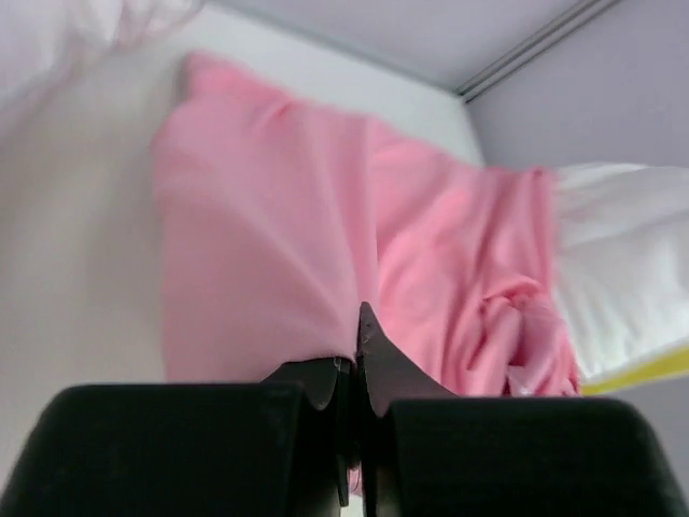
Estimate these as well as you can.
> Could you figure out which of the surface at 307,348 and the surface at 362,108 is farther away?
surface at 362,108
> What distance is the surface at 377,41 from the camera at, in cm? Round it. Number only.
65
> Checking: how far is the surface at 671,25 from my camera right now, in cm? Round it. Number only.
64
